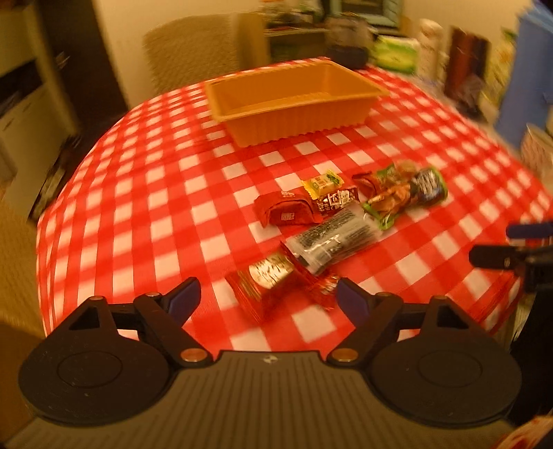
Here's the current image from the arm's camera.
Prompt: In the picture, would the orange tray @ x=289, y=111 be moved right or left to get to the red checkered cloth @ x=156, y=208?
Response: left

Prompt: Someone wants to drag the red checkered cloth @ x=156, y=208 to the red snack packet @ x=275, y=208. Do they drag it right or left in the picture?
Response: right

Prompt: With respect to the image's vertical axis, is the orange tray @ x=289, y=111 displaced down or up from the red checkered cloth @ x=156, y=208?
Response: up

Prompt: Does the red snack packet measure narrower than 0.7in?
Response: no

